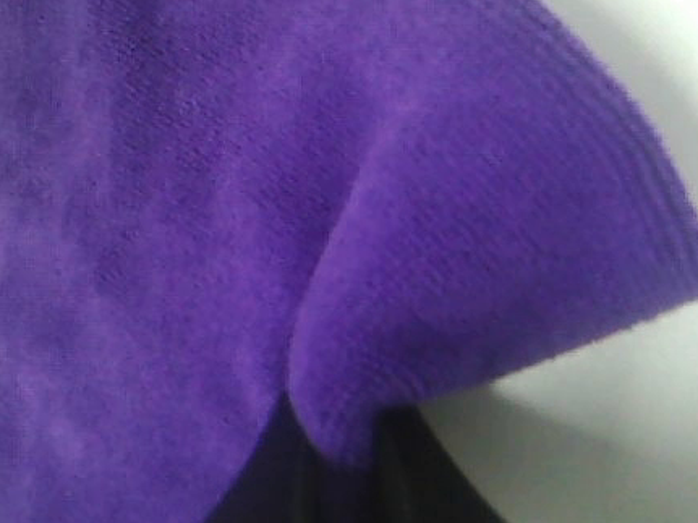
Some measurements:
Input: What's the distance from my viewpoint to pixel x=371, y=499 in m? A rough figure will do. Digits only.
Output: 0.10
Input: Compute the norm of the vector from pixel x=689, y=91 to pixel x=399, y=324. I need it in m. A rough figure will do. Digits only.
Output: 0.04
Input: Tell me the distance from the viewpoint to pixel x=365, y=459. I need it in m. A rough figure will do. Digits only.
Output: 0.10
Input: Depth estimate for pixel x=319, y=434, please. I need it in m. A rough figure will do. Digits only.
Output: 0.10
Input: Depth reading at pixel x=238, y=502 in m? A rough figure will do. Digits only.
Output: 0.09
